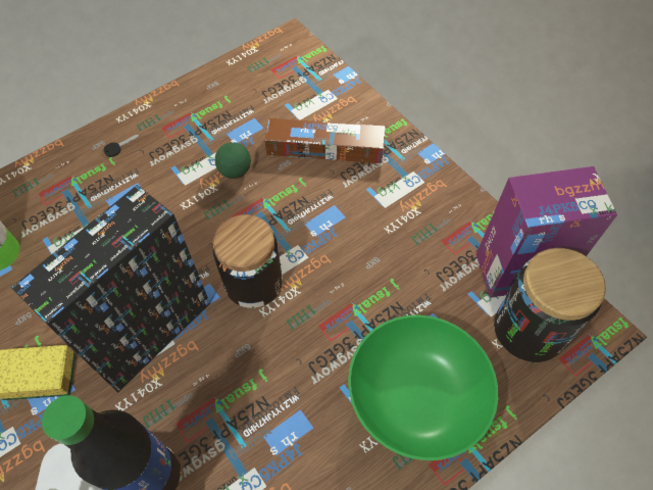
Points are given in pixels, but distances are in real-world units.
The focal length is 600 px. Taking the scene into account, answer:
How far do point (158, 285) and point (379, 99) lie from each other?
501 mm

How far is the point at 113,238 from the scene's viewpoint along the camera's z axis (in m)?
0.584

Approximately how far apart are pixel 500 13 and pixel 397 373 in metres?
1.746

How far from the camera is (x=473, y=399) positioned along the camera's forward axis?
70.2 centimetres

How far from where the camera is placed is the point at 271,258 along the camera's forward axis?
0.709 metres

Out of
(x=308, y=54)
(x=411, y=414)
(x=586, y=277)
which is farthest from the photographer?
(x=308, y=54)

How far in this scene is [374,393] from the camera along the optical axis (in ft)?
2.346

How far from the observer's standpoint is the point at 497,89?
1916 mm

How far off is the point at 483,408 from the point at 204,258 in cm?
40.8

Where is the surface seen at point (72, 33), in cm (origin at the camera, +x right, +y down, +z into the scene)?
(-90.0, -75.2, 207.5)

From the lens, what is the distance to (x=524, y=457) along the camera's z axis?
1.346m

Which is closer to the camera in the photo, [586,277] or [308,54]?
[586,277]

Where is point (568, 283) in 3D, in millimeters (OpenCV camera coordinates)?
(256, 41, 643)

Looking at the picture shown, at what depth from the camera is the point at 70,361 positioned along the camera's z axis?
0.731m

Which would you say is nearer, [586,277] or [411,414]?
[586,277]

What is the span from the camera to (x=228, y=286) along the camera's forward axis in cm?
74.1

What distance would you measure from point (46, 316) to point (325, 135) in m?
0.487

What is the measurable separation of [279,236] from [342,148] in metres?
0.164

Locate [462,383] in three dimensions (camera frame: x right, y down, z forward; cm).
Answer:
(16.2, 16.5, 72.0)

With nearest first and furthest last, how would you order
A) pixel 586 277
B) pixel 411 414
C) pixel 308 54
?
1. pixel 586 277
2. pixel 411 414
3. pixel 308 54

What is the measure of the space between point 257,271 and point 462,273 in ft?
0.933

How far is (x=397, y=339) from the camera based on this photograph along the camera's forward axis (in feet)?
2.418
